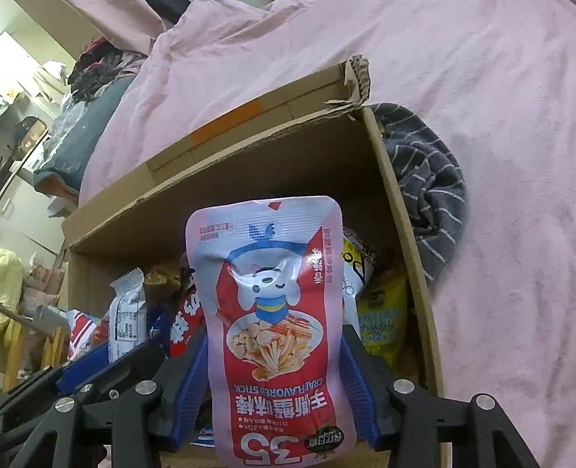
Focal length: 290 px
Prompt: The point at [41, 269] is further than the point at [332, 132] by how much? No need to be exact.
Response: Approx. 147 centimeters.

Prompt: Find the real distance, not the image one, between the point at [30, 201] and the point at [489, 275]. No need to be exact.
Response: Approx. 288 centimeters.

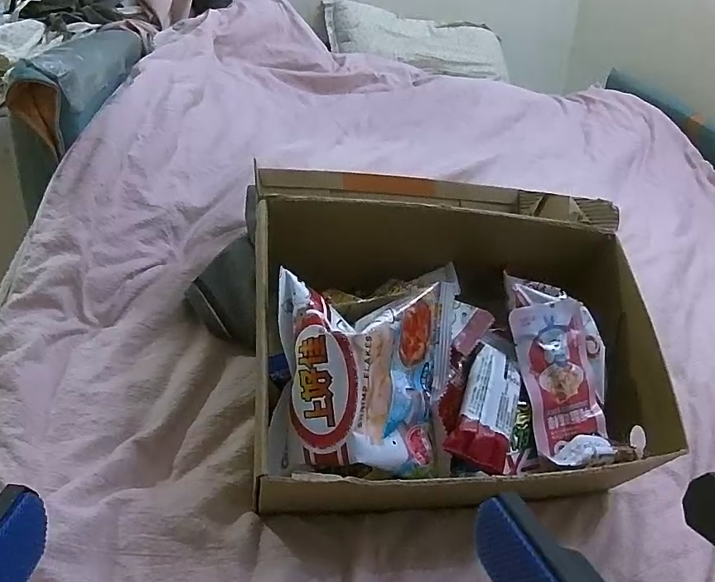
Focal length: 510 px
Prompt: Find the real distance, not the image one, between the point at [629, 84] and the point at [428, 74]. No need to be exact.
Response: Approx. 74 centimeters.

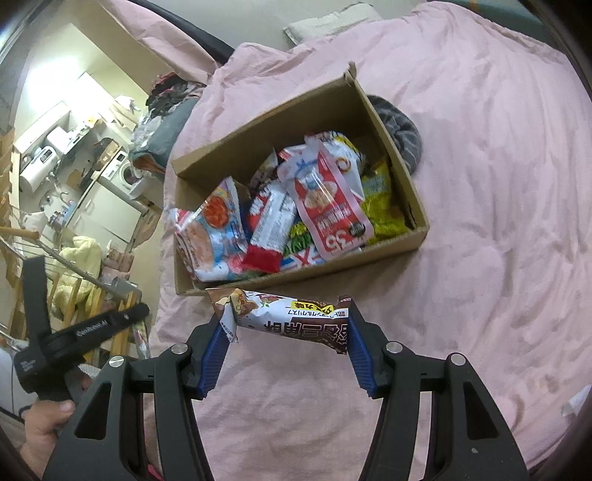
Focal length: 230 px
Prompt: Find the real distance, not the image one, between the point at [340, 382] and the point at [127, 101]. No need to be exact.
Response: Approx. 350 centimeters.

